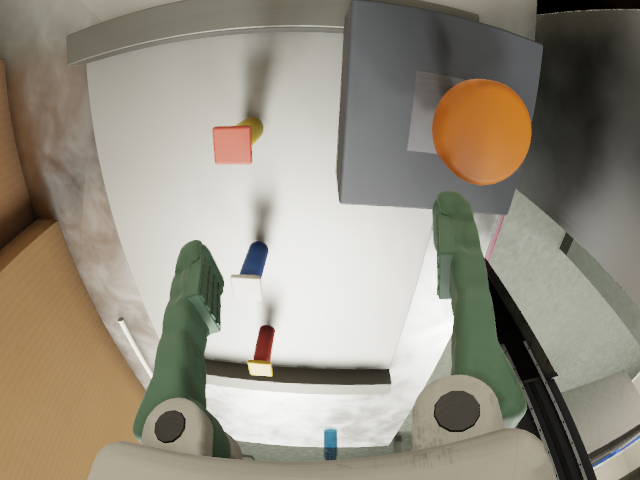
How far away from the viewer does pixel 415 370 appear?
422 millimetres

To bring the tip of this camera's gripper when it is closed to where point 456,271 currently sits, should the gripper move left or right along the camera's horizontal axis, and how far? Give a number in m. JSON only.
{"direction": "right", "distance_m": 0.042}

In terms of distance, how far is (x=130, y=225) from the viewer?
28.5 cm

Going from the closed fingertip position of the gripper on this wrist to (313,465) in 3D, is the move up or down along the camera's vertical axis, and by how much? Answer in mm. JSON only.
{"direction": "down", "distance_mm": 34}

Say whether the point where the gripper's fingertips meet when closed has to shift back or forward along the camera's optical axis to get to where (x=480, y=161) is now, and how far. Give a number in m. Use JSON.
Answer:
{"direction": "back", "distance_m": 0.020}

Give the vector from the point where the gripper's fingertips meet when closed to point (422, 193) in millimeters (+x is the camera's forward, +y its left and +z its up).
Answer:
(41, -63, 29)

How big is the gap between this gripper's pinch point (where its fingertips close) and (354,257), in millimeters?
170

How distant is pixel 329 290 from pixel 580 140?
325 mm

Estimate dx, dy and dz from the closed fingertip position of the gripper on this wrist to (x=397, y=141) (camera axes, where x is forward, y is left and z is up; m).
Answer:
(0.024, -0.044, 0.056)

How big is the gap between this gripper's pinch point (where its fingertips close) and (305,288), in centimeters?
19.5

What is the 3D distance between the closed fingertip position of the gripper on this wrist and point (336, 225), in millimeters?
148

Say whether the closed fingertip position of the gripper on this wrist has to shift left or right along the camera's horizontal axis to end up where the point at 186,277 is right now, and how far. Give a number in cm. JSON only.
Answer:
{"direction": "left", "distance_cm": 5.4}

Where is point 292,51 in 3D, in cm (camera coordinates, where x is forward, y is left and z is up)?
(20.2, 2.1, 14.5)

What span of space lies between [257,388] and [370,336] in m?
0.180

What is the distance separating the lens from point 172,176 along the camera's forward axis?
257 mm

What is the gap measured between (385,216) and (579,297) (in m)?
2.305

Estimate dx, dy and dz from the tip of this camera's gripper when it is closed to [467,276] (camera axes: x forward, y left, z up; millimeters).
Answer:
(-54, -44, -10)

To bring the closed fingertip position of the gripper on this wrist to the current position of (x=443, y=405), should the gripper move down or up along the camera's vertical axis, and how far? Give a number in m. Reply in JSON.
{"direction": "down", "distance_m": 0.031}

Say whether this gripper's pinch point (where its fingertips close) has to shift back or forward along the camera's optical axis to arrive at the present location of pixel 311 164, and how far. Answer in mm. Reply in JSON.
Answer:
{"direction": "forward", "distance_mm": 116}

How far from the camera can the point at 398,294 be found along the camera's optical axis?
327 millimetres
